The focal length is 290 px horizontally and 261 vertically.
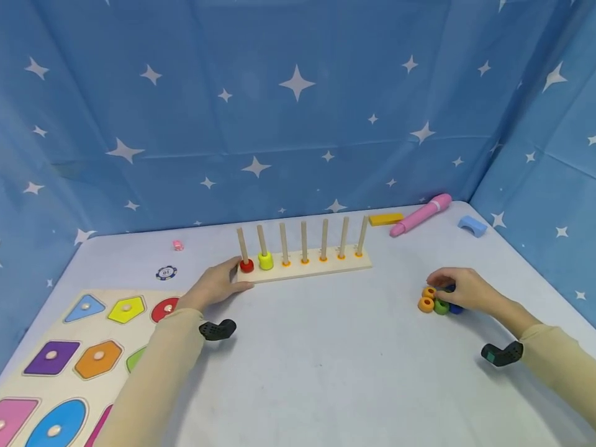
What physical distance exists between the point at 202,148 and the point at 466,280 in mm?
562

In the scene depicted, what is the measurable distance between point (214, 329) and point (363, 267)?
32.9 cm

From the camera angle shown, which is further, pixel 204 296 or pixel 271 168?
pixel 271 168

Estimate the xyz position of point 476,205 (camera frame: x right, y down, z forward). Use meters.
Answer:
(0.515, -0.058, 0.787)

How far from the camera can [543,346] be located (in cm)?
36.7

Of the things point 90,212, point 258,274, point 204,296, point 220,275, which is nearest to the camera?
point 204,296

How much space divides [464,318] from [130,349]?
0.586 metres

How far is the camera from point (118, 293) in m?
0.605

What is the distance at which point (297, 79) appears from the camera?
0.515 m

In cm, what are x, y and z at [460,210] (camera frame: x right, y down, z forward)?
(45.7, -3.9, 77.3)

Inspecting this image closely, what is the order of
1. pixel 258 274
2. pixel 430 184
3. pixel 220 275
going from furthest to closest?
pixel 430 184 > pixel 258 274 > pixel 220 275

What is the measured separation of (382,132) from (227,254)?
1.528 feet

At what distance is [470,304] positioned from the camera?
1.525ft

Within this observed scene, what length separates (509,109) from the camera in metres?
0.618

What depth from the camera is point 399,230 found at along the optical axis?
69.6 cm

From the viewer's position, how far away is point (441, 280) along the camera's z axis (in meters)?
0.549

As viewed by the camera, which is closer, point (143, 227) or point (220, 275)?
point (220, 275)

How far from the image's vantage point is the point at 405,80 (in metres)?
0.547

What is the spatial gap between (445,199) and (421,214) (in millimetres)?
105

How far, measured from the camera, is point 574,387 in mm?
335

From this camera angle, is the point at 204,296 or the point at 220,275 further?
the point at 220,275

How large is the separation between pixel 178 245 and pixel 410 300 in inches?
20.70

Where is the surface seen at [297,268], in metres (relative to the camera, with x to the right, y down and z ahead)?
(0.001, 0.108, 0.634)
